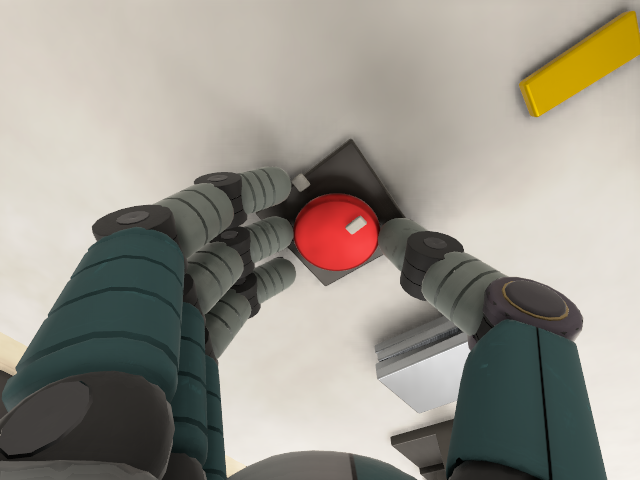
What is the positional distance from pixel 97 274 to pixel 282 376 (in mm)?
299

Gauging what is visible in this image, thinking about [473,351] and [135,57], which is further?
[135,57]

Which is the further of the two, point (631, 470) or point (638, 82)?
point (631, 470)

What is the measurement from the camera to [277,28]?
160 millimetres

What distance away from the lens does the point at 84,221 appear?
9.31 inches

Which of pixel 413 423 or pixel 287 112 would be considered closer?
pixel 287 112

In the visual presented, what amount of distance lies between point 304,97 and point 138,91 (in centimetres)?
10.9

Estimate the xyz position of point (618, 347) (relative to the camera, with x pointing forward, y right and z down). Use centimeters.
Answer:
(27.7, 29.8, 10.7)

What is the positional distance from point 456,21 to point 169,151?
0.20 metres

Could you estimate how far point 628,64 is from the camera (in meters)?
0.16

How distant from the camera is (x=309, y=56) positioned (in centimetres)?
16.7

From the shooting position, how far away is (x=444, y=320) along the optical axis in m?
0.26

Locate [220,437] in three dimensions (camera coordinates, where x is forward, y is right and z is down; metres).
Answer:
(0.119, -0.042, 0.084)

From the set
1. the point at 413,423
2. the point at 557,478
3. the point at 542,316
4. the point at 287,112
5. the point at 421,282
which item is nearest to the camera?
the point at 557,478

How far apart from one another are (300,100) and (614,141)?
0.21 meters

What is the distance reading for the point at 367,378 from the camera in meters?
0.33

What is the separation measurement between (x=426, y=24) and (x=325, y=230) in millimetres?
134

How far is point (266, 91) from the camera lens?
17.8 centimetres

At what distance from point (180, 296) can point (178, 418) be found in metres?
0.04

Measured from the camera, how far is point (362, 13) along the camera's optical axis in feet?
0.51

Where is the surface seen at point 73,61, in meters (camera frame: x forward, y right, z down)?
(0.175, -0.155, -0.113)

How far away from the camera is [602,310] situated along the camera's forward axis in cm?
25.4

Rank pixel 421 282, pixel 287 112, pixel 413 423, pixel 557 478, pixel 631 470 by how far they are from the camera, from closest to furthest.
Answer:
1. pixel 557 478
2. pixel 421 282
3. pixel 287 112
4. pixel 413 423
5. pixel 631 470
